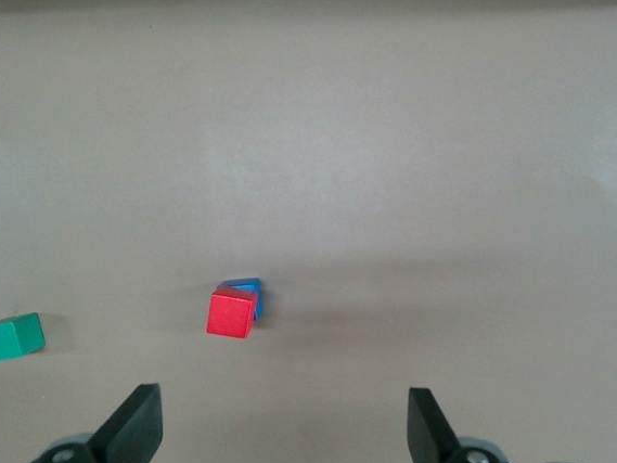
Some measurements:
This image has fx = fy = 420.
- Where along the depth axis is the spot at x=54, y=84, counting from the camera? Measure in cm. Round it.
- 58 centimeters
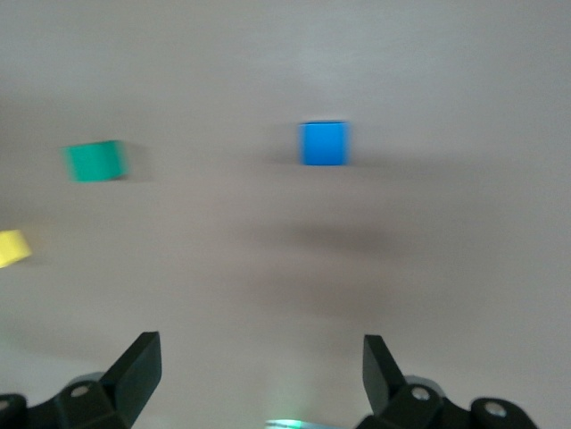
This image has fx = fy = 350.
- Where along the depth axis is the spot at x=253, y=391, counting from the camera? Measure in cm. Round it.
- 60 centimeters
